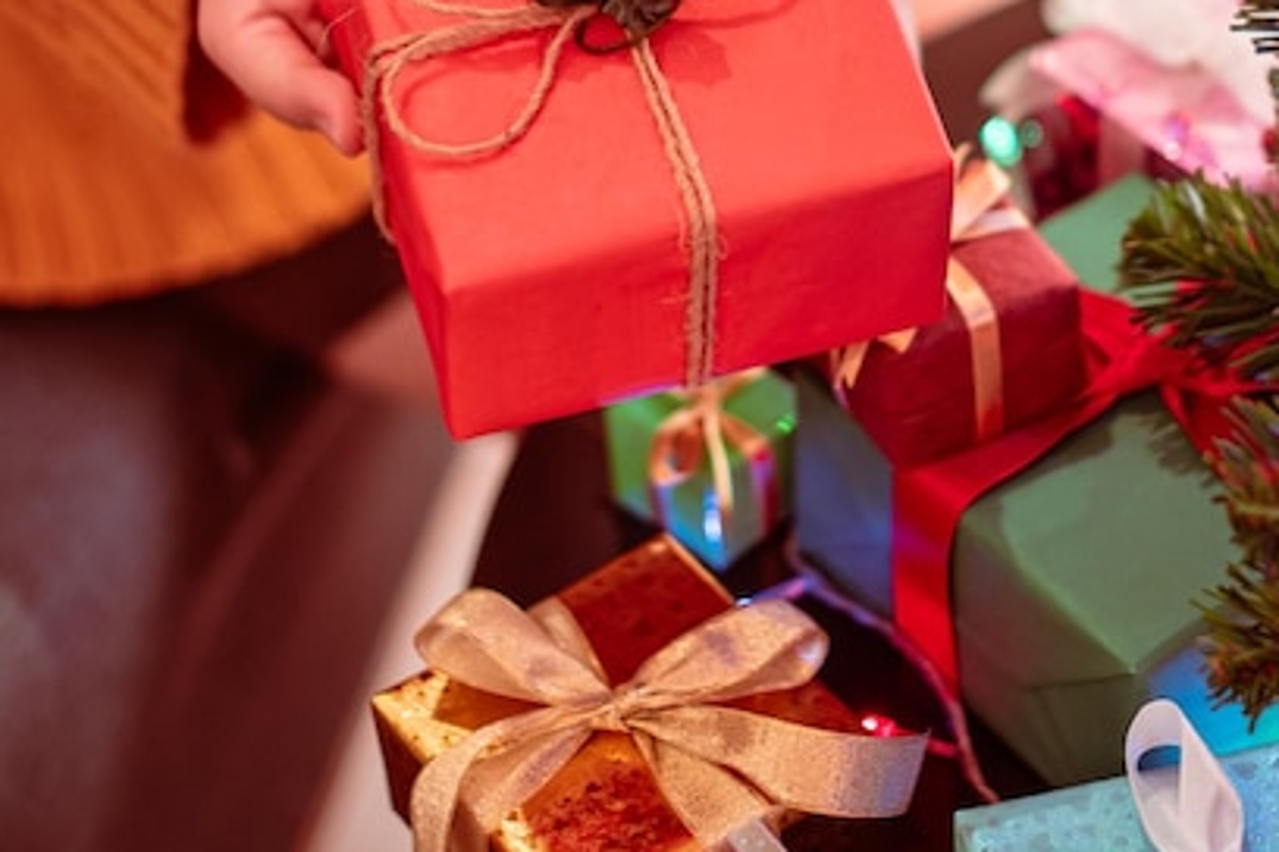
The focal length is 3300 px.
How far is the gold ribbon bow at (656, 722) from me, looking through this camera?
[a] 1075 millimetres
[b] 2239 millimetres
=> [a]
